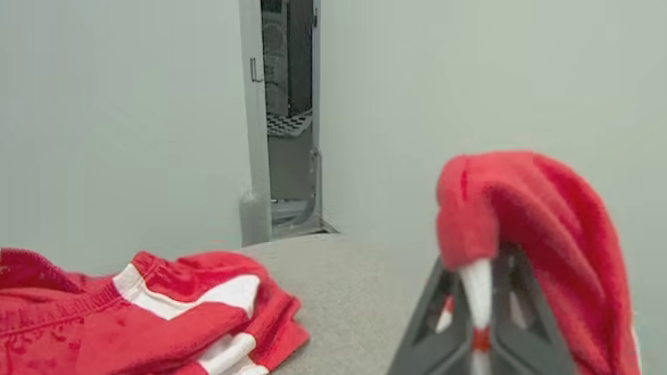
Is it the spot at pixel (428, 31) or the spot at pixel (270, 328) that's closer to the camera?
the spot at pixel (270, 328)
I want the one farther from the camera, the spot at pixel (302, 100) or the spot at pixel (5, 6).
the spot at pixel (302, 100)
Which one is more distant from the lens: the spot at pixel (353, 172) or the spot at pixel (150, 191)?
the spot at pixel (353, 172)
Need depth of the spot at pixel (354, 303) from the camera.
48.3 cm
